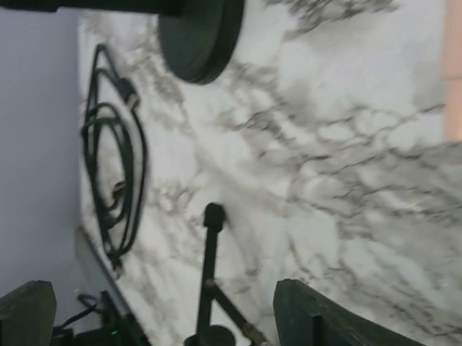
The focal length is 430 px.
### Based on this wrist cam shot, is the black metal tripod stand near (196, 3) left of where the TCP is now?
nope

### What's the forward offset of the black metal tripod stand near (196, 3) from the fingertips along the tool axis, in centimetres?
22.6 centimetres along the approach axis.

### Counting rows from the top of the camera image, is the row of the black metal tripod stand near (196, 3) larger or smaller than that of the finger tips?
The row number is smaller for the black metal tripod stand near (196, 3).

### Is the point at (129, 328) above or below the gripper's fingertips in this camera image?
In the camera image, the point at (129, 328) is below the gripper's fingertips.

